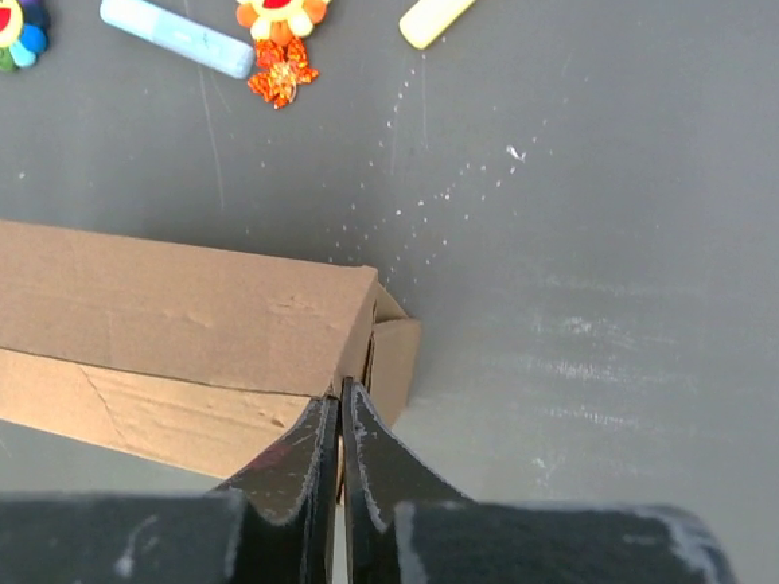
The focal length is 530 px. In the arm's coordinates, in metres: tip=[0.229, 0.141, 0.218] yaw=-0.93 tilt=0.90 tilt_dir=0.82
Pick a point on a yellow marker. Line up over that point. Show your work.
Yellow marker: pixel (425, 23)
Spot straight below the gripper: (413, 355)
Gap right in the image ≈ 0.008 m
Gap up in the image ≈ 0.210 m
Image right, in the arm's axes = (cos(yaw), sin(yaw)) = (cos(-0.93), sin(-0.93)) = (0.598, -0.802)
Image up, in the arm's axes = (-sin(yaw), cos(yaw)) = (0.802, 0.598)
Move = gap right * image right + gap up * image up = 0.008 * (0.598, -0.802) + 0.210 * (0.802, 0.598) = (0.173, 0.119) m
New position = tip + move = (0.229, 0.141) + (0.173, 0.119) = (0.402, 0.260) m
Length of the move = sqrt(0.173^2 + 0.119^2) = 0.210 m
Lined up before moving (within 0.02 m)? 0.210 >= 0.02, so no
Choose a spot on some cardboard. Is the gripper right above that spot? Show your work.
Cardboard: pixel (180, 355)
Spot straight below the gripper: (413, 355)
Gap right in the image ≈ -0.056 m
Gap up in the image ≈ 0.008 m
Image right, in the arm's axes = (cos(yaw), sin(yaw)) = (cos(-0.93), sin(-0.93)) = (0.598, -0.802)
Image up, in the arm's axes = (-sin(yaw), cos(yaw)) = (0.802, 0.598)
Move = gap right * image right + gap up * image up = -0.056 * (0.598, -0.802) + 0.008 * (0.802, 0.598) = (-0.027, 0.050) m
New position = tip + move = (0.229, 0.141) + (-0.027, 0.050) = (0.202, 0.191) m
Length of the move = sqrt((-0.027)^2 + 0.050^2) = 0.057 m
Lined up (within 0.02 m)? 0.057 >= 0.02, so no
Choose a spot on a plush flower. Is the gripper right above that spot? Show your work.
Plush flower: pixel (276, 16)
Spot straight below the gripper: (413, 355)
Gap right in the image ≈ -0.090 m
Gap up in the image ≈ 0.223 m
Image right, in the arm's axes = (cos(yaw), sin(yaw)) = (cos(-0.93), sin(-0.93)) = (0.598, -0.802)
Image up, in the arm's axes = (-sin(yaw), cos(yaw)) = (0.802, 0.598)
Move = gap right * image right + gap up * image up = -0.090 * (0.598, -0.802) + 0.223 * (0.802, 0.598) = (0.125, 0.206) m
New position = tip + move = (0.229, 0.141) + (0.125, 0.206) = (0.354, 0.347) m
Length of the move = sqrt(0.125^2 + 0.206^2) = 0.241 m
Lined up (within 0.02 m)? 0.241 >= 0.02, so no
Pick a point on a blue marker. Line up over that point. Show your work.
Blue marker: pixel (127, 12)
Spot straight below the gripper: (413, 355)
Gap right in the image ≈ -0.199 m
Gap up in the image ≈ 0.238 m
Image right, in the arm's axes = (cos(yaw), sin(yaw)) = (cos(-0.93), sin(-0.93)) = (0.598, -0.802)
Image up, in the arm's axes = (-sin(yaw), cos(yaw)) = (0.802, 0.598)
Move = gap right * image right + gap up * image up = -0.199 * (0.598, -0.802) + 0.238 * (0.802, 0.598) = (0.072, 0.302) m
New position = tip + move = (0.229, 0.141) + (0.072, 0.302) = (0.301, 0.443) m
Length of the move = sqrt(0.072^2 + 0.302^2) = 0.310 m
Lined up before moving (within 0.02 m)? 0.310 >= 0.02, so no
